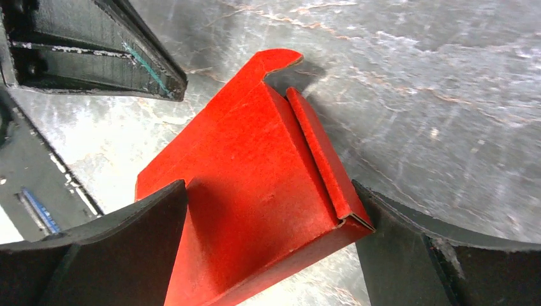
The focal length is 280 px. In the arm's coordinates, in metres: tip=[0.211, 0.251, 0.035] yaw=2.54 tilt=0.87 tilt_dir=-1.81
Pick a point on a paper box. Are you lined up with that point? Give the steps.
Paper box: at (255, 160)
Spot straight below the gripper: (266, 184)
Error right in the picture: about 0.005 m, after correcting for the viewing angle (in raw pixels, the point is left of the landing spot)
Error up in the picture: about 0.016 m
Picture right, in the arm's axes = (cos(yaw), sin(yaw)) = (cos(2.54), sin(2.54)) = (-0.824, 0.566)
Picture up, in the arm's axes = (-sin(yaw), cos(yaw)) = (-0.566, -0.824)
Move = error right * picture right + error up * picture up = 0.005 * (-0.824, 0.566) + 0.016 * (-0.566, -0.824) = (-0.013, -0.010) m
New position = tip + move = (0.211, 0.251) + (-0.013, -0.010) = (0.198, 0.241) m
Length of the move = sqrt((-0.013)^2 + (-0.010)^2) = 0.016 m
Lined up (within 0.02 m)? 0.016 < 0.02, so yes
